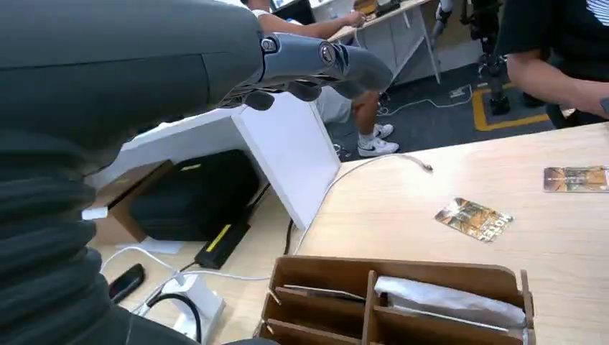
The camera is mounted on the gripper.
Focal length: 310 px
Input: Find the distance between point (424,317) and the camera. Use cm.
Output: approximately 20.4 cm
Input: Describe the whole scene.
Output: A dark robotic hand reaches over a light wooden table that holds a compartmented brown box, two small flat packets and some cables. A black case and a white power strip or adapter sit to the left. People are partly visible in the background, one of them wearing white sneakers.
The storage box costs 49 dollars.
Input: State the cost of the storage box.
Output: 49 dollars
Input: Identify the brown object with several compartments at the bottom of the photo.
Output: It is an open wooden organizer box with dividers.
Input: Length of the straight line joining the organizer @ (402,302) and point (273,318) in cm?
Output: approximately 11.7 cm
Input: What's the depth to point (419,320) in cm?
Output: approximately 20.7 cm
Input: Please tell me the depth of the organizer @ (402,302) as seen from the camera. Use cm.
Output: approximately 21.8 cm
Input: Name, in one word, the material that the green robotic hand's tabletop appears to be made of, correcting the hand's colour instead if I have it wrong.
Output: Black
